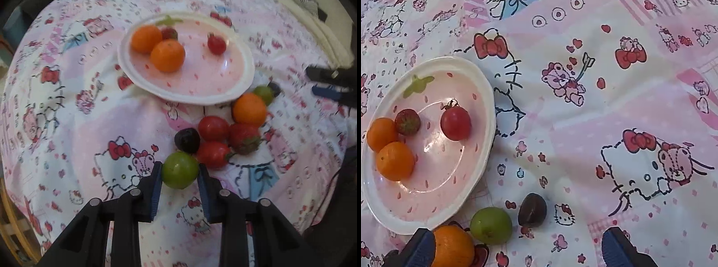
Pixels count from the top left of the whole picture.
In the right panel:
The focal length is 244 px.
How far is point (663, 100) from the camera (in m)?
0.154
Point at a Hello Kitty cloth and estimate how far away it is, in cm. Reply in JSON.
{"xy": [647, 101], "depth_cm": 16.1}
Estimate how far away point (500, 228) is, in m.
0.179
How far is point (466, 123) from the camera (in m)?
0.227
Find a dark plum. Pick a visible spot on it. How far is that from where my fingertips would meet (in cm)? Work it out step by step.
Where the fingertips would meet: at (520, 232), depth ≈ 12.9 cm
Dark plum: at (533, 210), depth ≈ 17.5 cm
Ahead = object depth - fingertip depth = 17.5 - 12.9 = 4.6 cm
Right of the fingertips ≈ 0.9 cm
Down from the fingertips ≈ -0.4 cm
Total distance = √(ahead² + right² + down²) = √(4.6² + 0.9² + (-0.4)²) = 4.7 cm
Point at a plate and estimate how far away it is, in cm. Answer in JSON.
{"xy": [485, 93], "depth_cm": 21.8}
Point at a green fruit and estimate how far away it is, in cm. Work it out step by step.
Position in the image: (491, 225)
Edges: (469, 225), (512, 225)
Size in the image = 512 - 469 = 43 px
Physical size ≈ 3.4 cm
Distance = focal length · physical size / size in the image = 244 · 3.4 / 43 = 19.3 cm
